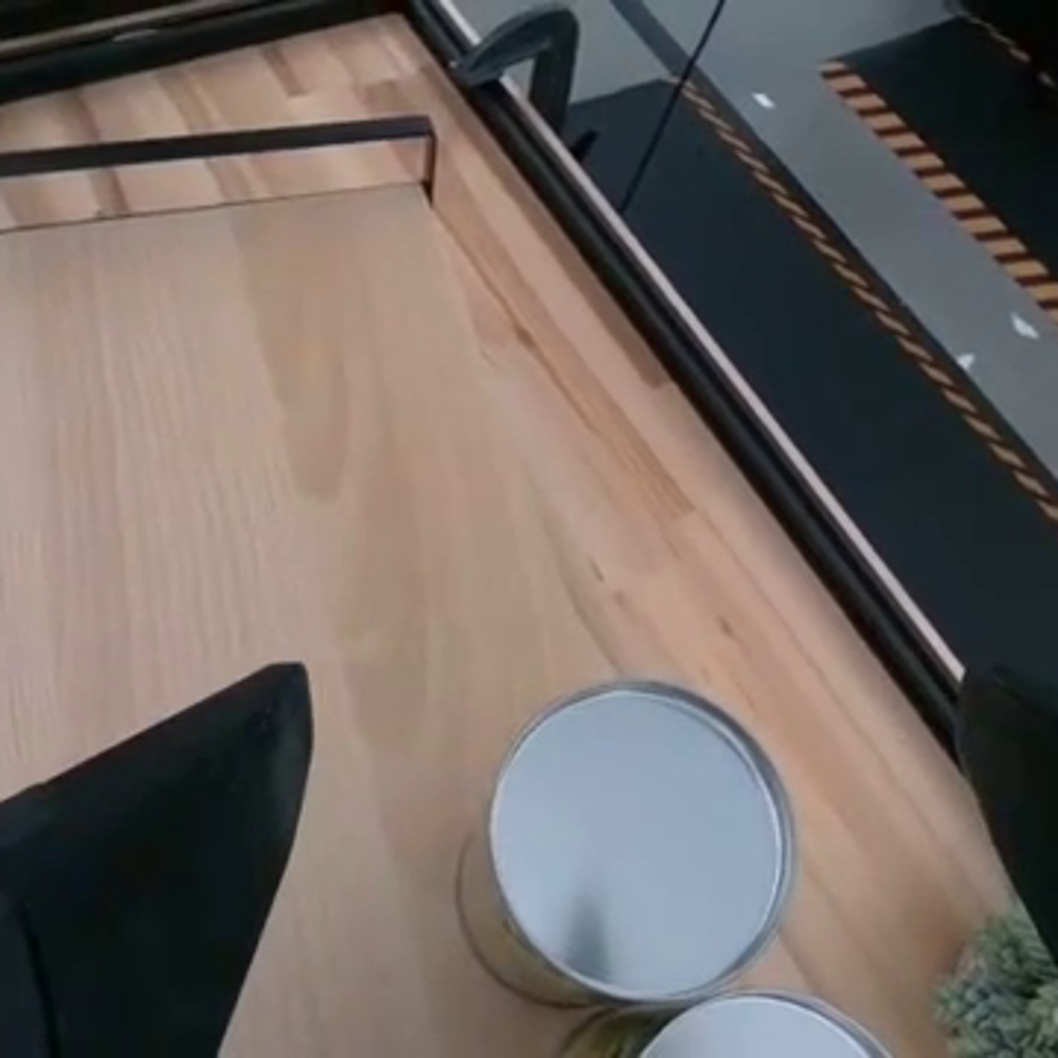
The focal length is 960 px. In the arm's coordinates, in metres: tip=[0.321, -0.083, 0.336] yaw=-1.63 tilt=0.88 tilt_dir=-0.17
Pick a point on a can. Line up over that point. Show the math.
Can: pixel (630, 853)
Where the gripper would land: (540, 864)
Offset right in the picture ≈ 0.020 m
Offset up in the picture ≈ 0.003 m
Picture right, in the arm's axes = (cos(yaw), sin(yaw)) = (cos(-1.63), sin(-1.63)) = (-0.059, -0.998)
Picture up, in the arm's axes = (-sin(yaw), cos(yaw)) = (0.998, -0.059)
Move = offset right * picture right + offset up * picture up = 0.020 * (-0.059, -0.998) + 0.003 * (0.998, -0.059) = (0.002, -0.020) m
Goal = tip + move = (0.321, -0.083) + (0.002, -0.020) = (0.323, -0.103) m
Distance to move = sqrt(0.002^2 + (-0.020)^2) = 0.02010 m
Already lined up (within 0.02 m)? 0.02010 >= 0.02, so no
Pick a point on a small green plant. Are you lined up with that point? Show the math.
Small green plant: pixel (1009, 1012)
Where the gripper would land: (540, 864)
Offset right in the picture ≈ 0.206 m
Offset up in the picture ≈ -0.019 m
Picture right, in the arm's axes = (cos(yaw), sin(yaw)) = (cos(-1.63), sin(-1.63)) = (-0.059, -0.998)
Picture up, in the arm's axes = (-sin(yaw), cos(yaw)) = (0.998, -0.059)
Move = offset right * picture right + offset up * picture up = 0.206 * (-0.059, -0.998) + (-0.019) * (0.998, -0.059) = (-0.031, -0.204) m
Goal = tip + move = (0.321, -0.083) + (-0.031, -0.204) = (0.290, -0.287) m
Distance to move = sqrt((-0.031)^2 + (-0.204)^2) = 0.206 m
Lined up (within 0.02 m)? 0.206 >= 0.02, so no
